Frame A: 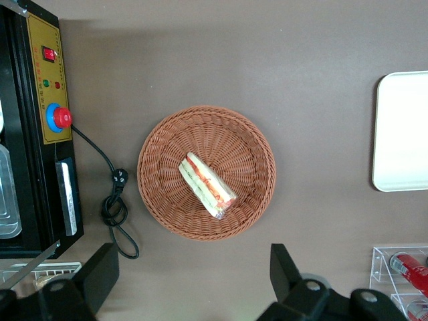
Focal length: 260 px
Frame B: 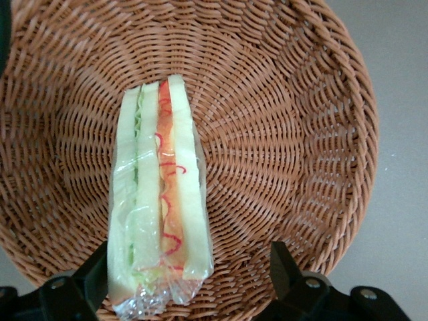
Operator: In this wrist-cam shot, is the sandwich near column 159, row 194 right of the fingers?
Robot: nope
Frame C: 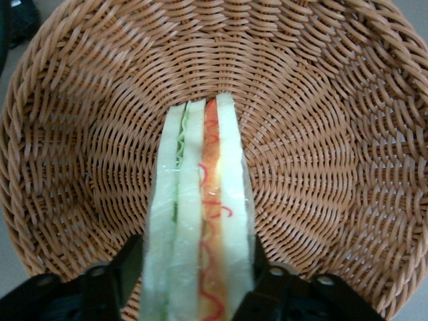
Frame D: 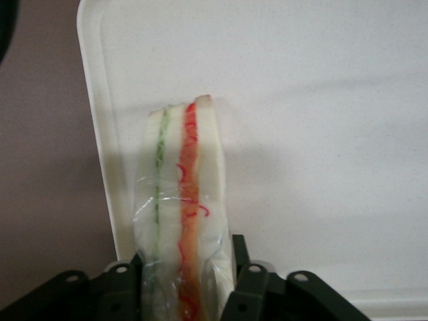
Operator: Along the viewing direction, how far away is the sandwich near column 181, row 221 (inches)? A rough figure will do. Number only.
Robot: 5
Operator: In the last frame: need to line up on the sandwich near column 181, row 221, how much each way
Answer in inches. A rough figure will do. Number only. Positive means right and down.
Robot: [0, -1]
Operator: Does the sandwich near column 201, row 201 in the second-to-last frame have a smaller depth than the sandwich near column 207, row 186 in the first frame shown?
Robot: yep
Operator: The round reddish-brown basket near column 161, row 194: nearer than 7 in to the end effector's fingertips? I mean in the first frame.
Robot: nope
